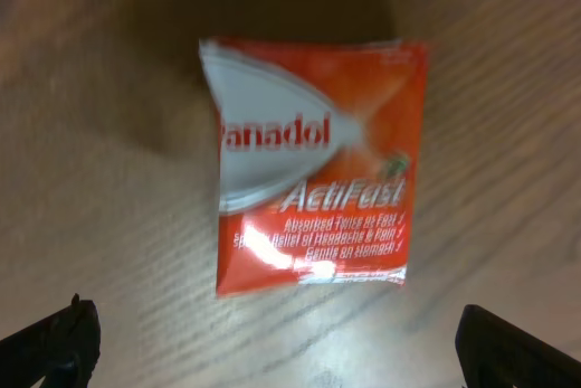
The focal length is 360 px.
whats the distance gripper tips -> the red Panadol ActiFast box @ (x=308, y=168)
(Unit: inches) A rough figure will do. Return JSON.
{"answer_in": 2}
